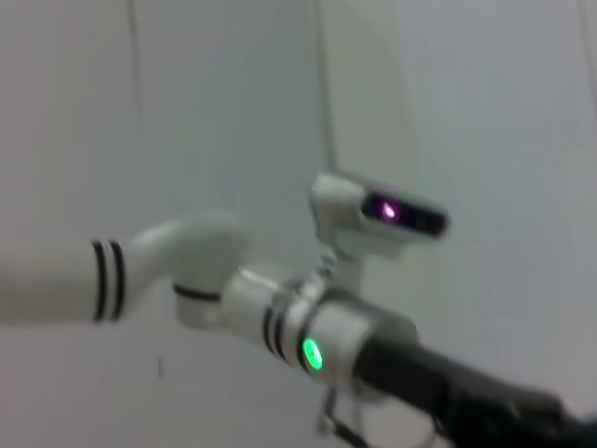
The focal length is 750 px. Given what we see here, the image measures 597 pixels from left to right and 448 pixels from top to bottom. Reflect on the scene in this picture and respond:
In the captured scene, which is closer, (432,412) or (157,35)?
(432,412)

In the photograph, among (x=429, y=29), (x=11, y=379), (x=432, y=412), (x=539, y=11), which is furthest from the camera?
(x=11, y=379)

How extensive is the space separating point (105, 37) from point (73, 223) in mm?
351

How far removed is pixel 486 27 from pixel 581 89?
0.182m

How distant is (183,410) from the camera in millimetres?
1320

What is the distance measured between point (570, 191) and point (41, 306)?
0.510m

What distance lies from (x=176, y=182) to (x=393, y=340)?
1.001 m

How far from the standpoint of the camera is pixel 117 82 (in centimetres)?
139.7

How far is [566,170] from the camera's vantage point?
745 millimetres

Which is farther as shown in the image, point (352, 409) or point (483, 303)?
point (352, 409)

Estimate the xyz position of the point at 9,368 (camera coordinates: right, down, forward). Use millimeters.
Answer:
(-490, 245, 1308)

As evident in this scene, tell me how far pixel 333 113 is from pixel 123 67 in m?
0.399

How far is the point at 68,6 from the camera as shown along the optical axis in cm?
141.1

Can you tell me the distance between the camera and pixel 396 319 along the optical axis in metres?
0.436

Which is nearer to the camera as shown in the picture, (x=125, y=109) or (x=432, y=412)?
(x=432, y=412)

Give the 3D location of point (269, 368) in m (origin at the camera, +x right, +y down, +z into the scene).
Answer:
(-0.051, 0.257, 1.340)

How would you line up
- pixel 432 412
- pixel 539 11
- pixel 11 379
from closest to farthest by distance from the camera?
pixel 432 412 < pixel 539 11 < pixel 11 379

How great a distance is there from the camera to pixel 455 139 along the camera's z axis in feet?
3.108

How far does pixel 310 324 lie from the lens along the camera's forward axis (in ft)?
1.479

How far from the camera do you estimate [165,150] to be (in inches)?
54.53

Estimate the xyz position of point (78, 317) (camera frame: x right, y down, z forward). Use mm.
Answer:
(-147, 63, 512)

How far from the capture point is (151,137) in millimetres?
1387

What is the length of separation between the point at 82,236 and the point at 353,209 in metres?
1.011
